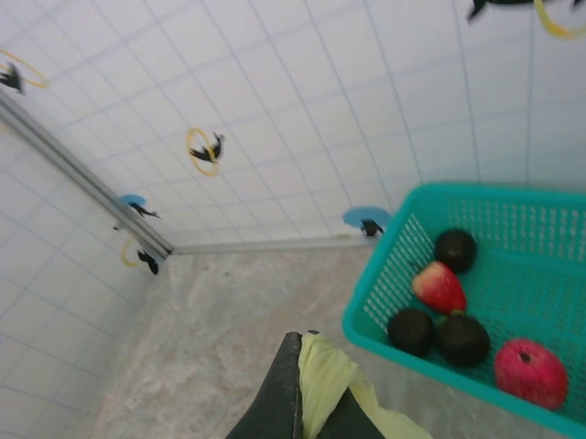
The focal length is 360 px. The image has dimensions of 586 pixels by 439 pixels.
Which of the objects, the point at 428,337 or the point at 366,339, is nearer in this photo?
the point at 366,339

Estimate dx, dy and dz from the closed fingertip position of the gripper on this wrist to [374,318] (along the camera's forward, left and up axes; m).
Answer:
(0.371, -0.099, -0.094)

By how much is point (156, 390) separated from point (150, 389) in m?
0.015

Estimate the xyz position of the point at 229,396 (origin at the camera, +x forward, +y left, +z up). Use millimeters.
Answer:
(563, 106, -279)

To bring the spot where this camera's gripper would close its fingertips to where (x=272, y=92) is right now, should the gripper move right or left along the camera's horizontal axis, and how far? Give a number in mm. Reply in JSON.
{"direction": "left", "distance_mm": 36}

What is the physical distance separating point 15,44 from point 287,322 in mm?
627

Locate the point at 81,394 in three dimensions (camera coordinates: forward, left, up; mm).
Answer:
(757, 461, -374)

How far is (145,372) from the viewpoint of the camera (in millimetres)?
678

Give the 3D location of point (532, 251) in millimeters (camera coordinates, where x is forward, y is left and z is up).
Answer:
(482, -321, -42)

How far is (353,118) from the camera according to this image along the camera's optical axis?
49.6cm

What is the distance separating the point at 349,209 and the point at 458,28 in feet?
1.102

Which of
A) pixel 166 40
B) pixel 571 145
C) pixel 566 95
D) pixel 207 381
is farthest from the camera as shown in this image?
pixel 207 381

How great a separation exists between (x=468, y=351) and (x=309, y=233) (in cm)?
39.2

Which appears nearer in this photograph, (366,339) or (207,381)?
(366,339)

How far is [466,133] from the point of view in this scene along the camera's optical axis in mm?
464

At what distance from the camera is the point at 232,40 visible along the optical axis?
460 millimetres

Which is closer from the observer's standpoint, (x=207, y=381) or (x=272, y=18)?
(x=272, y=18)

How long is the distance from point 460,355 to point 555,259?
19.4cm

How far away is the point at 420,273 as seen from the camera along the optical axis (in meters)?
0.497

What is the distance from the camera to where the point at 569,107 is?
40.2 centimetres

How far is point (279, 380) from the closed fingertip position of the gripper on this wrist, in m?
0.029

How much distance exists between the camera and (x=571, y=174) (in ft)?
1.519

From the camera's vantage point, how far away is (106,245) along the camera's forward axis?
83.6cm

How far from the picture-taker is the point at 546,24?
34.9 centimetres

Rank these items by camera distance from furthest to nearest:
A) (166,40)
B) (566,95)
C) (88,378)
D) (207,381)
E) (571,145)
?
1. (88,378)
2. (207,381)
3. (166,40)
4. (571,145)
5. (566,95)

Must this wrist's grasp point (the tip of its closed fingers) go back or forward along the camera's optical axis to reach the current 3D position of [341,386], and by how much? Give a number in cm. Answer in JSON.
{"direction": "back", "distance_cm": 3.1}

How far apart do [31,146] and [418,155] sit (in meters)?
0.737
